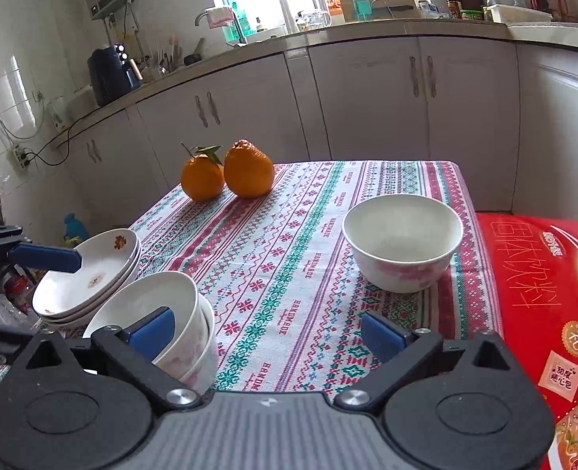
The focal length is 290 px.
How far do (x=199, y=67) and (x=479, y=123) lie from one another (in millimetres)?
1057

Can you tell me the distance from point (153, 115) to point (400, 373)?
1.40 m

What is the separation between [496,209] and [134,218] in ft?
6.23

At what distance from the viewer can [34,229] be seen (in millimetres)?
1287

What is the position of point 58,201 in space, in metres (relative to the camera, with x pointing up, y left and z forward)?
(0.229, 1.468, 1.450)

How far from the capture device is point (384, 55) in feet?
2.66

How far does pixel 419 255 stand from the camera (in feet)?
0.90

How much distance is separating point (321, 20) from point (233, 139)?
1.998 feet

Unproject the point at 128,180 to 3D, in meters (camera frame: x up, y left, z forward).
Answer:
(0.310, 0.888, 1.447)

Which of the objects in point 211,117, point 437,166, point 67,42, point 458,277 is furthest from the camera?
point 67,42

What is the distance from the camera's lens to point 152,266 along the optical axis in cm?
37.1

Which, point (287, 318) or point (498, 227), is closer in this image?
point (287, 318)

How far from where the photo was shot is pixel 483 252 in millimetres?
262

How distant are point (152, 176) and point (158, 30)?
3.090 ft

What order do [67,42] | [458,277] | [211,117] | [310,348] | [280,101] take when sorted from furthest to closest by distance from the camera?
1. [67,42]
2. [211,117]
3. [280,101]
4. [458,277]
5. [310,348]

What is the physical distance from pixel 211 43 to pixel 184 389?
1740 mm

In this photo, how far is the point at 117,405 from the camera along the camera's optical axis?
4.2cm

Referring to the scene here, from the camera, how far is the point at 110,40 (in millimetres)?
1353

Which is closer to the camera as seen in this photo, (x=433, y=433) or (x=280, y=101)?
(x=433, y=433)

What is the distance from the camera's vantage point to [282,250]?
342 mm

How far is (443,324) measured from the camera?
208mm

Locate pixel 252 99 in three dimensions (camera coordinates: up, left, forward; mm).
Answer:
(518, 132, 1033)

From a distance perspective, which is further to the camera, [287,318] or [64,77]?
[64,77]
